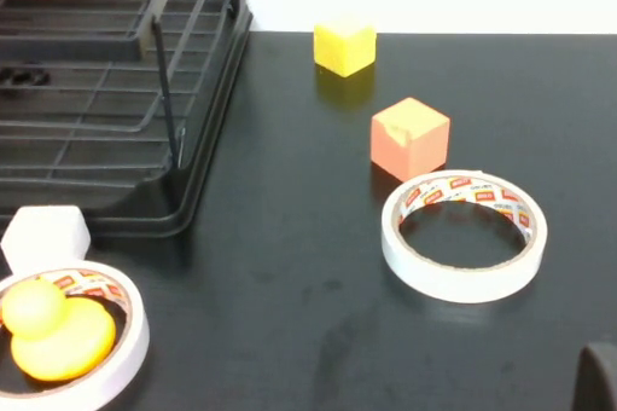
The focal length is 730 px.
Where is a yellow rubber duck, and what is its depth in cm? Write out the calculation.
Pixel: (63, 335)
Endpoints: (1, 311), (104, 357)
Size in pixels = √((104 − 1)² + (357 − 311)²) = 113 px
Real size ≈ 5.3 cm
Depth = focal length × real size ÷ size in pixels = 730 × 5.3 ÷ 113 = 34.2 cm
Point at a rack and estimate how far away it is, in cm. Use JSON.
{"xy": [92, 94], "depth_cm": 55.9}
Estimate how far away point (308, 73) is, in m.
0.61
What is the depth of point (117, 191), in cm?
44.3
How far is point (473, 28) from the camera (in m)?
0.69
